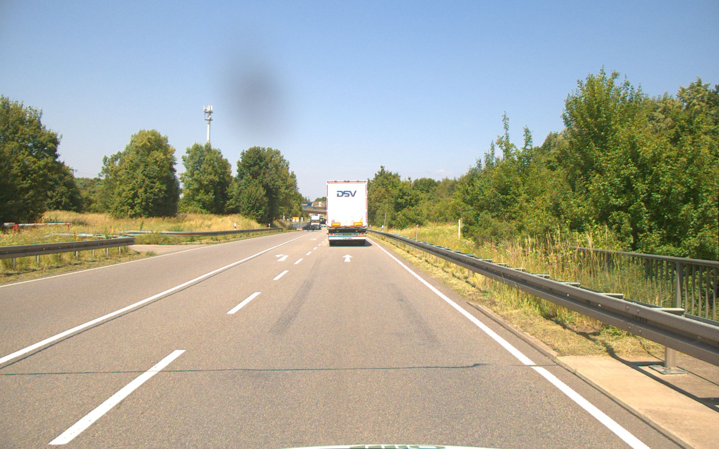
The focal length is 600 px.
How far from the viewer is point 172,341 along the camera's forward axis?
299 inches

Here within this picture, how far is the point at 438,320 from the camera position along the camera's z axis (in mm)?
9461

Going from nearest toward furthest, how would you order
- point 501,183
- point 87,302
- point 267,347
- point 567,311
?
1. point 267,347
2. point 567,311
3. point 87,302
4. point 501,183

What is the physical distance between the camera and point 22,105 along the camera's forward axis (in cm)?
4648

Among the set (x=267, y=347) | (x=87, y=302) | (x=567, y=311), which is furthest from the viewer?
(x=87, y=302)

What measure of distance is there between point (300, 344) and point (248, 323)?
1678mm

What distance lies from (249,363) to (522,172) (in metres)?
22.0

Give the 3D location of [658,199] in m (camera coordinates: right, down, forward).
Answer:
(7.28, -0.50, 15.00)

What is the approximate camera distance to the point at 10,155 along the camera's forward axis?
148ft

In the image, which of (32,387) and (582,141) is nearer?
(32,387)

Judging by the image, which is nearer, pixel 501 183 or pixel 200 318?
pixel 200 318

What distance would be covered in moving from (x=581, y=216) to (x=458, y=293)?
5239 millimetres

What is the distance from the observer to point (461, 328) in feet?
28.2

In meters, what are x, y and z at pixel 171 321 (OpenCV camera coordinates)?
(-2.98, 1.47, 9.30)

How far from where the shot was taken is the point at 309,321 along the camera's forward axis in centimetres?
926

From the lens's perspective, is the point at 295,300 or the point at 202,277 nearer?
the point at 295,300

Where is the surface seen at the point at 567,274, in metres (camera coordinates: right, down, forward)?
(3.07, 0.78, 9.20)

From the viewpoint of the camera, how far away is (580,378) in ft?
19.6

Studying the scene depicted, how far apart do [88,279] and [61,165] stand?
37.5 metres

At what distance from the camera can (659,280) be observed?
699 centimetres

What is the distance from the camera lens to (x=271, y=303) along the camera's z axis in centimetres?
1125

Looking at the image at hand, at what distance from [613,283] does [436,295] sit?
17.6 ft

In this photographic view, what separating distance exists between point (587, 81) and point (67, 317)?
14.7m
